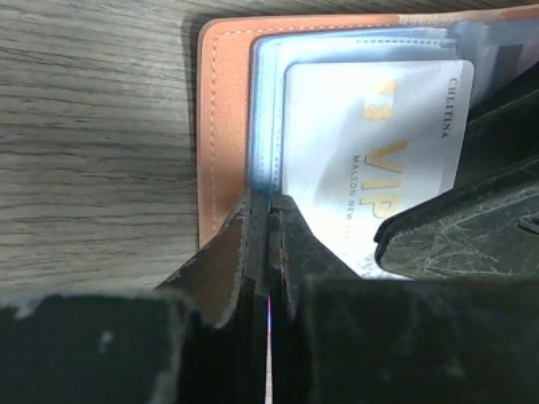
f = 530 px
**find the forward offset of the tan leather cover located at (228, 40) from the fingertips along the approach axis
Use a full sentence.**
Ignoring sideways offset, the tan leather cover located at (228, 40) is ahead of the fingertips along the gripper's pointing direction by 22 millimeters.

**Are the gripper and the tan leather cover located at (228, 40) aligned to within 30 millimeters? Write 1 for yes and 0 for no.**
0

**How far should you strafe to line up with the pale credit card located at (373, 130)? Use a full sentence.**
The lateral shift required before the jaws line up with the pale credit card located at (373, 130) is 31 millimeters right.

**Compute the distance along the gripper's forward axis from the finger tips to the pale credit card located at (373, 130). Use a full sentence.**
Counting only the direction the gripper points, the pale credit card located at (373, 130) is ahead of the jaw tips by 16 millimeters.

